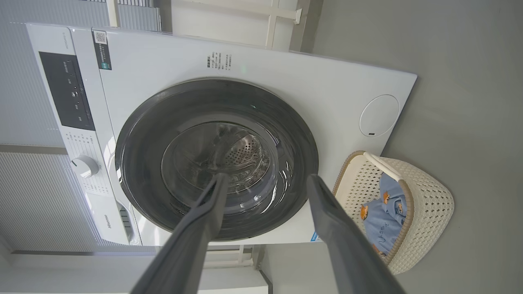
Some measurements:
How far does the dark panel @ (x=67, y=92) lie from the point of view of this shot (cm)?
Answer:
38.5 cm
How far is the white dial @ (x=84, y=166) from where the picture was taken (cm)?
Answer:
45.1 cm
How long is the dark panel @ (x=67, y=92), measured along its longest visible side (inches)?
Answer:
5.8 in
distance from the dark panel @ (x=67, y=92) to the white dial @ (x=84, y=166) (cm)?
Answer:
16.9 cm
